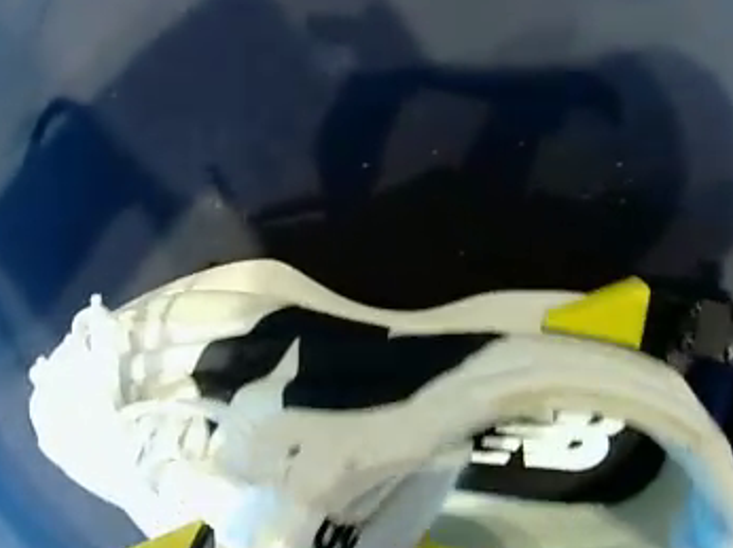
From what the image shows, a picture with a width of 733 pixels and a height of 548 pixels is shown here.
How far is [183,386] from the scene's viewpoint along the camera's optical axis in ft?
0.44

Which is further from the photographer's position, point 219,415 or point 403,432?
point 219,415

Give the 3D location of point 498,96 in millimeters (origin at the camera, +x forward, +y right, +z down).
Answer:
(170, 56, -74)

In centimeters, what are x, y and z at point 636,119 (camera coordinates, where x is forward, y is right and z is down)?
(16.3, 12.0, -7.2)

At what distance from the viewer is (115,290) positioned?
202mm

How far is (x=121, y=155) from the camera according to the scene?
191 mm

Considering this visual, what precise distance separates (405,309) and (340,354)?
0.07 m

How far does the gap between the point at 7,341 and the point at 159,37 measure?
0.21 meters

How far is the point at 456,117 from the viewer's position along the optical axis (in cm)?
17.4

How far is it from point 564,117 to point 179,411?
0.602 feet

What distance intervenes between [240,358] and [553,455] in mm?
120

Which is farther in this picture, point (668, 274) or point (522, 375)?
point (668, 274)

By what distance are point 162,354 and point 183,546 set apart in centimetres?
7.1

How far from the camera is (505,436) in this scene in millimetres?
153

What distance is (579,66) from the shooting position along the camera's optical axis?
6.40 inches

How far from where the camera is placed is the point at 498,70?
6.60 inches

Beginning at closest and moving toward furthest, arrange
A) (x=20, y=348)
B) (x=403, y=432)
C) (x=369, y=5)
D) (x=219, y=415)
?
1. (x=403, y=432)
2. (x=219, y=415)
3. (x=369, y=5)
4. (x=20, y=348)

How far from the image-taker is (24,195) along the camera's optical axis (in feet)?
0.66

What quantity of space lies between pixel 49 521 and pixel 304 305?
29.1cm

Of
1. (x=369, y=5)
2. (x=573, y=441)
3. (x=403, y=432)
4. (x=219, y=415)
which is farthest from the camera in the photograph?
(x=369, y=5)

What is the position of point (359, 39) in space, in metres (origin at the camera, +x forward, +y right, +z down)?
(0.172, 0.001, -0.100)

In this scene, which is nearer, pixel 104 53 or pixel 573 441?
pixel 573 441

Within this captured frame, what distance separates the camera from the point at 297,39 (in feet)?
0.57
